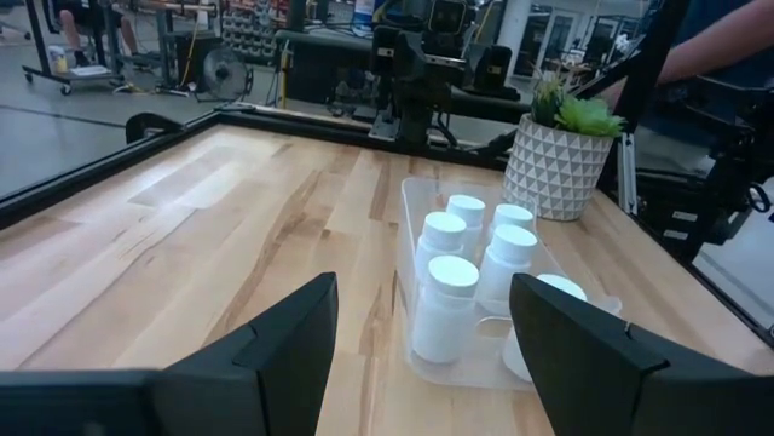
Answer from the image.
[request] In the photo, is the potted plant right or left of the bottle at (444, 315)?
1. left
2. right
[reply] 2. right
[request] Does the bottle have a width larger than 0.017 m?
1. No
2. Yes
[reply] 2. Yes
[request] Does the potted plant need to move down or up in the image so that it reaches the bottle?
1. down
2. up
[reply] 1. down
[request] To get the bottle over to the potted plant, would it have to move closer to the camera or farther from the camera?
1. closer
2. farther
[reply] 2. farther
